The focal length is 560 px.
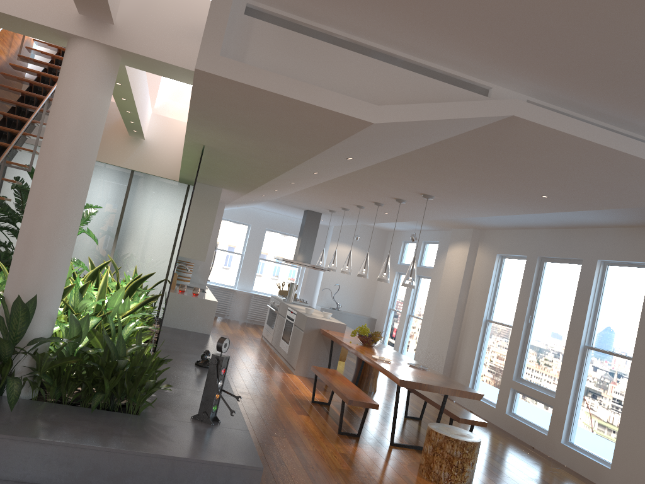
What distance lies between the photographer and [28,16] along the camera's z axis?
3.33 meters

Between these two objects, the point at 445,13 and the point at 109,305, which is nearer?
the point at 445,13

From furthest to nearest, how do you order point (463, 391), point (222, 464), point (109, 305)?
point (463, 391), point (109, 305), point (222, 464)

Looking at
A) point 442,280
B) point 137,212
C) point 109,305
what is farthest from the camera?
point 442,280

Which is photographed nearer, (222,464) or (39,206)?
(222,464)

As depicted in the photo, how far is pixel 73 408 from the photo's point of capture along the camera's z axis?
3363 mm

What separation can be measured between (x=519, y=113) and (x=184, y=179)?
5208mm

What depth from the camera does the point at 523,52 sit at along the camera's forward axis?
2.60 meters

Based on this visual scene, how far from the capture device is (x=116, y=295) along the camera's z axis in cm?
449

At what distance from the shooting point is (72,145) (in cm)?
342

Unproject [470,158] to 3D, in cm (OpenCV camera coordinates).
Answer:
(106, -60, 399)

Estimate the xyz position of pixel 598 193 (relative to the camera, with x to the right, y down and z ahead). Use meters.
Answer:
(2.05, -0.36, 4.16)

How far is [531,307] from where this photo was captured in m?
7.45

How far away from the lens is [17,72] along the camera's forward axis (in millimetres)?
6901

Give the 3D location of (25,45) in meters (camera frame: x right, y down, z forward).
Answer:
(-3.69, -2.44, 6.94)

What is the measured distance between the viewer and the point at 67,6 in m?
3.39

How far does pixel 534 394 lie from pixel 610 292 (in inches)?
62.4

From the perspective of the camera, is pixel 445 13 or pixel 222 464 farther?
pixel 222 464

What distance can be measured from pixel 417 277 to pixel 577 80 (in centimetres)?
835

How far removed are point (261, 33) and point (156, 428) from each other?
91.6 inches

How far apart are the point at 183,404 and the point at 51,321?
107cm

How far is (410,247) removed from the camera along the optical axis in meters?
11.6

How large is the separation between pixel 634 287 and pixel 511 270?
2.27 metres
